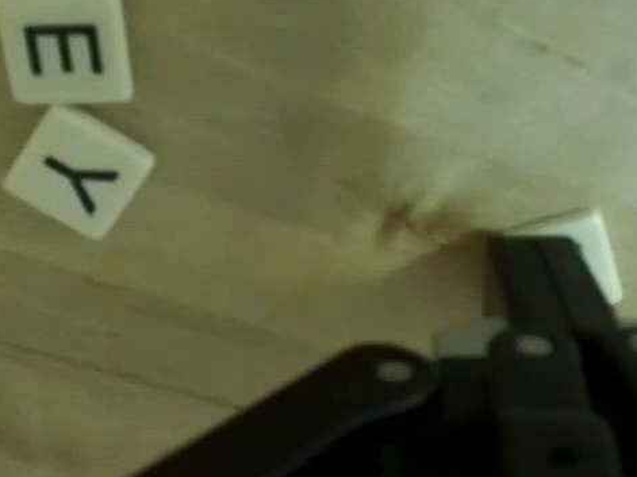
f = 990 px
* **the small square cream-coloured tile seen at (79, 173) breadth:** 2cm
